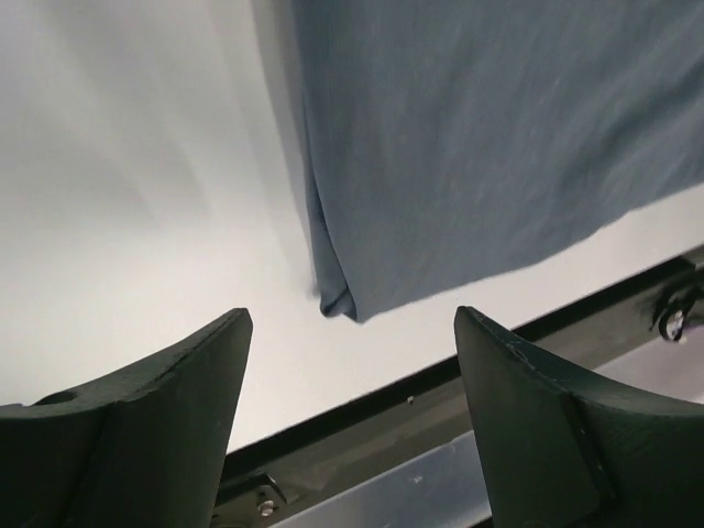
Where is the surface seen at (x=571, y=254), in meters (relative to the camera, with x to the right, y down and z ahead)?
(0.159, -0.008, 0.316)

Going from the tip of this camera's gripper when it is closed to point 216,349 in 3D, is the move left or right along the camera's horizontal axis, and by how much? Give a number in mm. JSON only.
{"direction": "left", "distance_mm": 36}

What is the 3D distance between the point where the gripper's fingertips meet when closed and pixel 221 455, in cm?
5.9

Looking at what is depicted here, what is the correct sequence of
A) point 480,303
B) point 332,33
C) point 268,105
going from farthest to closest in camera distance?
point 480,303 → point 268,105 → point 332,33

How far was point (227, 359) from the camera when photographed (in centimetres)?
12.3

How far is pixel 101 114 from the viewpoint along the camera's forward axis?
0.454 feet

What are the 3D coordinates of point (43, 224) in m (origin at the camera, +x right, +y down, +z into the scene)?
(-0.114, -0.015, 0.154)

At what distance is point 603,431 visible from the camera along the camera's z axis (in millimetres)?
62

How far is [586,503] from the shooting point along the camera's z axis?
0.228 ft

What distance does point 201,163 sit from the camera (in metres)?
0.162

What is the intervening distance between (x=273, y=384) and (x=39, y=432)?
231 mm

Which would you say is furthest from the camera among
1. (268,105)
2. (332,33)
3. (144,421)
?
(268,105)

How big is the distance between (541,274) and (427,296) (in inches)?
5.35

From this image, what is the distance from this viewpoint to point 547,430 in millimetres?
80

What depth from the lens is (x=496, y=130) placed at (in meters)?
0.184

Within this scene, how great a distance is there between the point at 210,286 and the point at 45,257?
0.215 ft

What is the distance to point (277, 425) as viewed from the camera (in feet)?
1.013

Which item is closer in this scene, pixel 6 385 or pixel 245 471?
pixel 6 385

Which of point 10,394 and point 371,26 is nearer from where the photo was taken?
point 371,26

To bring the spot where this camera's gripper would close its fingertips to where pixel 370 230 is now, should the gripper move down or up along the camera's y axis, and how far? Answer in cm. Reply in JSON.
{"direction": "up", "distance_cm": 3.3}

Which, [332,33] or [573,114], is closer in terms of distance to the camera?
[332,33]

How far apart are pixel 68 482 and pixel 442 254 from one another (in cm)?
18.1

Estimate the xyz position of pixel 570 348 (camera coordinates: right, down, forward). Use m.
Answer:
(0.210, 0.082, 0.418)

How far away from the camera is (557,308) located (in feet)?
1.196

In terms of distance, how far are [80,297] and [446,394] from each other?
298 mm

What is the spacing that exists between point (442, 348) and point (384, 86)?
8.92 inches

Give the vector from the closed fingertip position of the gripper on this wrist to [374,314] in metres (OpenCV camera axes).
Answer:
(0.011, 0.007, 0.071)
